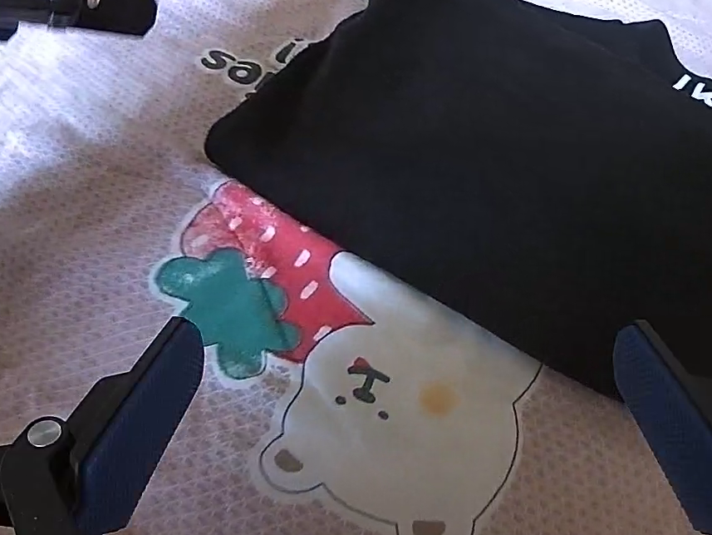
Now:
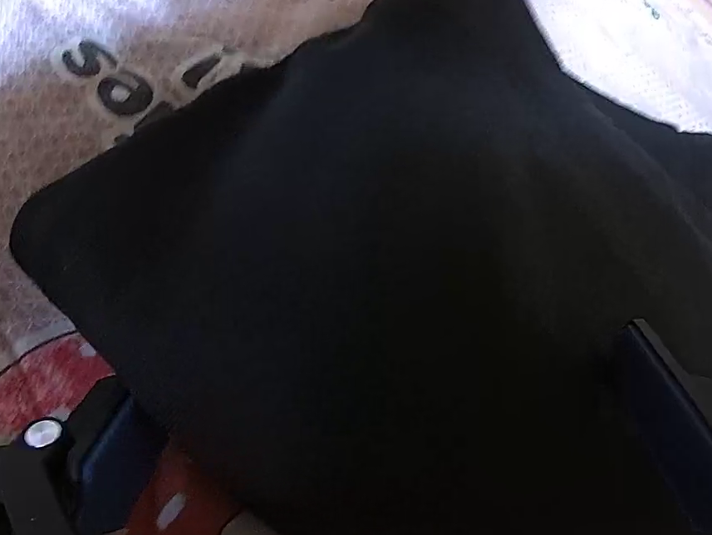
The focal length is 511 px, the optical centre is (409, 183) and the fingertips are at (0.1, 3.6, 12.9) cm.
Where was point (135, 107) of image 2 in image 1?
[252, 78]
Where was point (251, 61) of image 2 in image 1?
[313, 41]
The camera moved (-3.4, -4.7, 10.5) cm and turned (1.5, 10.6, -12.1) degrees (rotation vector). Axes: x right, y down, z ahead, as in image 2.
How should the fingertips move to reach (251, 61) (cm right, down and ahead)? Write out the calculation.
Match in image 1: (313, 41)
Lens distortion: too large to triangulate
Estimated depth ≈ 15.8 cm
Right of the camera ≈ -5.2 cm
Down from the camera ≈ -4.0 cm
From the fingertips = (right, down, depth) − fingertips = (-5.2, -4.0, 15.8) − (0.1, 3.6, 12.9) = (-5.3, -7.6, 2.9) cm
If I closed now, would that point be between the fingertips? no
